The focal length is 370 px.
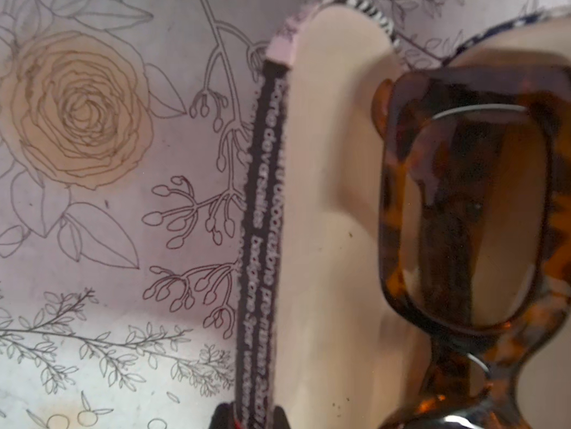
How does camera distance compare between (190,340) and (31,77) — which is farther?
(190,340)

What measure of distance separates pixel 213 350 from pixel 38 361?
5.4 cm

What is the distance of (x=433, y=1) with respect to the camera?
11.7 centimetres

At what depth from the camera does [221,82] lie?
10.5 centimetres

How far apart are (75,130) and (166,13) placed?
0.039 m

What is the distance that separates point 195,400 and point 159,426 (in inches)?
0.58

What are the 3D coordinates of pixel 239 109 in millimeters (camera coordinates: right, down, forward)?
(-14, -29, 108)

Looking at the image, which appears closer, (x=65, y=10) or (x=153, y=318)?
(x=65, y=10)

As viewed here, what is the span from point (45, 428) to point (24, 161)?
81mm

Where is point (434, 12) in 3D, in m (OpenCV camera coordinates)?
(0.046, -0.059, 0.118)

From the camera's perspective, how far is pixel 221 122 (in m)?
0.108

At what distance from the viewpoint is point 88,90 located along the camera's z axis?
0.096 m

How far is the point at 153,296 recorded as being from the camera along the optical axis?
0.114 m

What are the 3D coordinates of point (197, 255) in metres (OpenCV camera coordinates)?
(-0.028, 0.012, 0.115)

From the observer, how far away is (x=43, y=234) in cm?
10.1

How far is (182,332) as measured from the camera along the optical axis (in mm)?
119

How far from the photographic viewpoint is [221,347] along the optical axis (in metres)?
0.124

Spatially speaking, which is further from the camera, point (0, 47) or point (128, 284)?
point (128, 284)

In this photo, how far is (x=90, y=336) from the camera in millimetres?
111

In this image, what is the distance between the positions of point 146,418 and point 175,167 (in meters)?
0.081

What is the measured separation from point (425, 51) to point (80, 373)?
0.146 m
